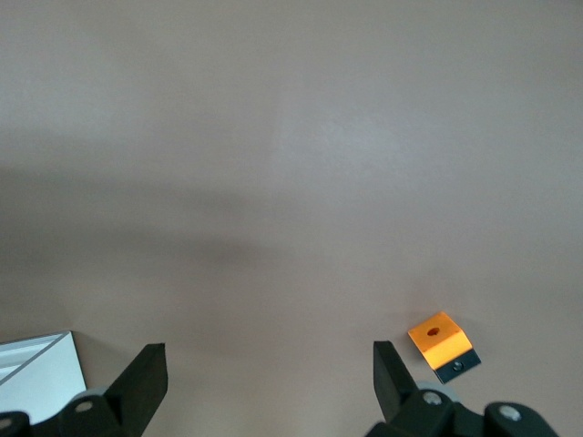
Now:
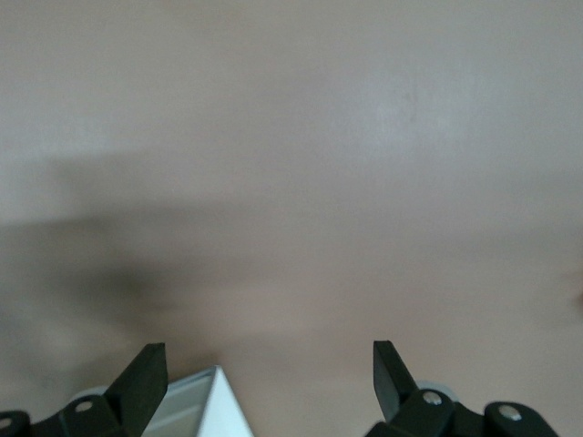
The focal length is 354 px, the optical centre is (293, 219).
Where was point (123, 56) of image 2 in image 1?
[29, 44]
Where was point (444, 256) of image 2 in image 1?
[286, 275]
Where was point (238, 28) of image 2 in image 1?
[133, 41]
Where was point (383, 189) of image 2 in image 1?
[239, 205]
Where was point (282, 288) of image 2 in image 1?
[139, 273]
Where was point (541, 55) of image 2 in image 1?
[393, 116]
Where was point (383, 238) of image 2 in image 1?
[234, 247]
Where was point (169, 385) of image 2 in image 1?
[24, 340]
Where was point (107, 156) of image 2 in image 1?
[2, 127]
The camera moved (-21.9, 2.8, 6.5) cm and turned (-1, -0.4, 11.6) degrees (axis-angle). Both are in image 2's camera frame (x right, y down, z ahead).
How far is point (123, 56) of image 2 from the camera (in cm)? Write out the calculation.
In image 1: (29, 44)
Lens distortion: small
With the camera's turn undone = (29, 44) rotated by (1, 0.4, -11.6) degrees = (0, 94)
Disparity in x = 0 - 123 = -123 px
Pixels from centre = 0 - 293 = -293 px
Depth = (focal length * move right - pixels from centre * move ahead) / disparity = (354 * (-21.9) - (-293) * 6.5) / (-123) = (-7752.6 - (-1904.5)) / (-123) = -5848.1 / (-123) = 47.5 cm
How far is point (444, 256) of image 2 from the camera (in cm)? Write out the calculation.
In image 1: (286, 275)
Lens distortion: small
With the camera's turn undone = (286, 275) rotated by (1, 0.4, -11.6) degrees = (299, 269)
Disparity in x = 299 - 444 = -145 px
Pixels from centre = 299 - 293 = 6 px
Depth = (focal length * move right - pixels from centre * move ahead) / disparity = (354 * (-21.9) - 6 * 6.5) / (-145) = (-7752.6 - 39) / (-145) = -7791.6 / (-145) = 53.7 cm
